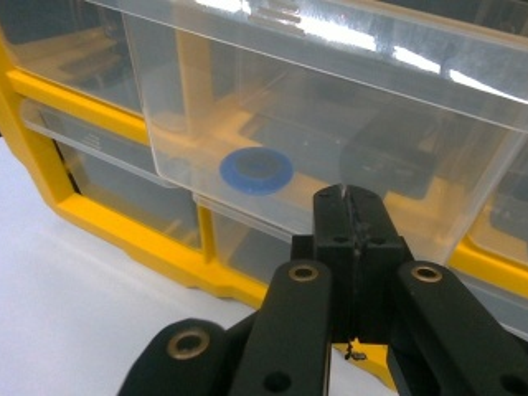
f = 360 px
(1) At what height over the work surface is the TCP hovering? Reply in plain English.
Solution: The drop is 5.6 inches.
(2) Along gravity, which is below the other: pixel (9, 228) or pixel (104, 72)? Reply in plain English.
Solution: Pixel (9, 228) is lower.
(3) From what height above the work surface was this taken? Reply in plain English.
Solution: It's 8.7 inches up.
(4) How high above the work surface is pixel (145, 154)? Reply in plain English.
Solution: Its height is 4.0 inches.
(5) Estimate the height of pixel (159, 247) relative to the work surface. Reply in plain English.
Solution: It's 0.9 inches up.
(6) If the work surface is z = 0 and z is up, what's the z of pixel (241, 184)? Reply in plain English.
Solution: It's 4.4 inches up.
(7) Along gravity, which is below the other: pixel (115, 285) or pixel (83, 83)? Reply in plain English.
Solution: Pixel (115, 285) is lower.
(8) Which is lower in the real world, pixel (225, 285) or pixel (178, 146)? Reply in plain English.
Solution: It's pixel (225, 285).
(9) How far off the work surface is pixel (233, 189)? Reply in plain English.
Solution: Its height is 4.3 inches.
